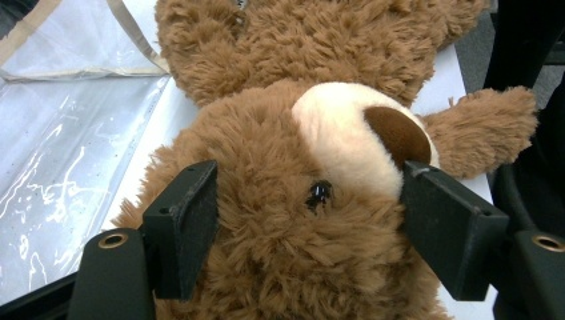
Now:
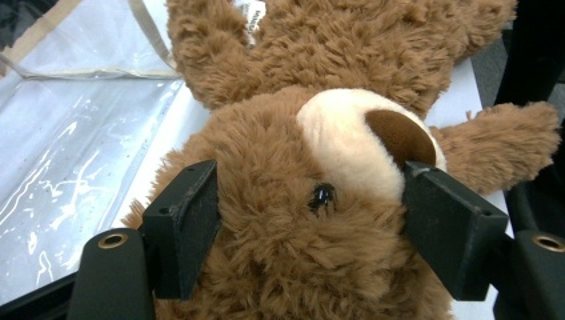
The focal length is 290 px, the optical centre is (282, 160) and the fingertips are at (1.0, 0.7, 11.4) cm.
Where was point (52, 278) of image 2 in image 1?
[46, 279]
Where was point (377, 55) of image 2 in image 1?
[366, 46]
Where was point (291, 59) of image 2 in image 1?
[279, 51]
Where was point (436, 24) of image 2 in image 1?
[420, 14]
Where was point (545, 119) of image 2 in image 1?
[524, 103]
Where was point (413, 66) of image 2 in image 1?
[400, 56]
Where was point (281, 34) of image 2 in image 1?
[269, 25]
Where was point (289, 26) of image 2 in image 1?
[277, 16]
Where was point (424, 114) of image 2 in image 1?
[410, 103]
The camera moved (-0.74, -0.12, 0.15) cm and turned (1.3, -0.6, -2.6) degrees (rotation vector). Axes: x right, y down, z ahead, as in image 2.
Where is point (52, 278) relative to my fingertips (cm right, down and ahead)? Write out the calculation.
Match in image 1: (46, 279)
Lens distortion: small
Without the rotation = (46, 279) rotated by (-1.3, 0.6, 2.6) degrees = (44, 275)
Parallax in x = 44 - 52 = -8 px, too small to triangulate
Depth ~ 19.6 cm
Right of the camera ~ -15.7 cm
Down from the camera ~ 8.0 cm
Offset = (right, down, depth) - fingertips = (-15.7, 8.0, 19.6) - (1.0, 0.7, 11.4) = (-16.7, 7.3, 8.2) cm
Between the fingers? no
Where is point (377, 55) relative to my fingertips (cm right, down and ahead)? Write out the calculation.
Match in image 1: (366, 46)
Lens distortion: small
Without the rotation = (366, 46) rotated by (-1.3, 0.6, 2.6) degrees = (373, 57)
Parallax in x = 373 - 377 = -4 px, too small to triangulate
Depth ~ 17.9 cm
Right of the camera = (x - centre x) * depth / focal length = (377 - 282) * 17.9 / 290 = 5.9 cm
Down from the camera = (y - centre y) * depth / focal length = (55 - 160) * 17.9 / 290 = -6.5 cm
Offset = (right, down, depth) - fingertips = (5.9, -6.5, 17.9) - (1.0, 0.7, 11.4) = (4.9, -7.2, 6.5) cm
Between the fingers? no
